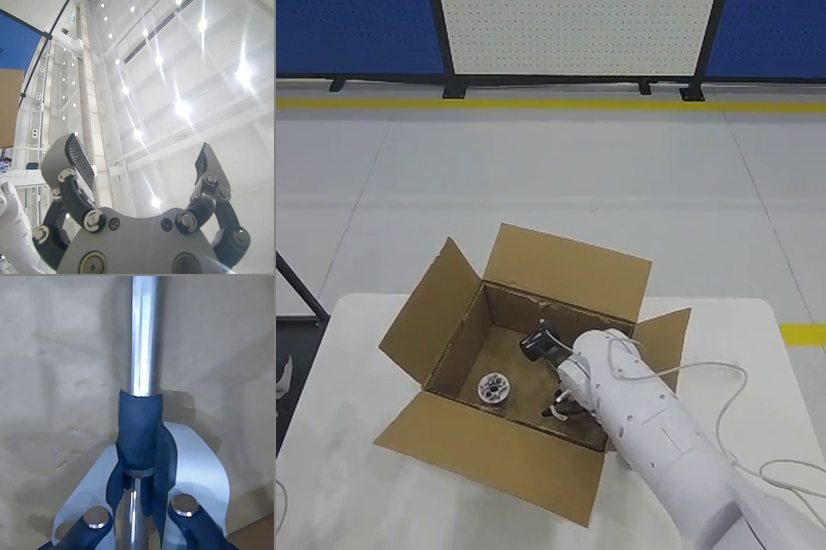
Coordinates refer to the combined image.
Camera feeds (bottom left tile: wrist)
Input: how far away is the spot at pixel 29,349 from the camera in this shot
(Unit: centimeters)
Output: 14.1 centimetres
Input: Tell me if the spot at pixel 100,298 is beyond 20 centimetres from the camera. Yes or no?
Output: No
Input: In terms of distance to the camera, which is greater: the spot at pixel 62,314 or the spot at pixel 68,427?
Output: The spot at pixel 68,427
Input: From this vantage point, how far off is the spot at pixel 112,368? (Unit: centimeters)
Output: 14.9 centimetres
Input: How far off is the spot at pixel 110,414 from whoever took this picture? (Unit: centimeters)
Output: 15.8 centimetres
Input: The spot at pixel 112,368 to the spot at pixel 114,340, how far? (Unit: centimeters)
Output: 1.5 centimetres
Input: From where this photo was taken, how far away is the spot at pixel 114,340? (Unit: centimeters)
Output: 14.4 centimetres
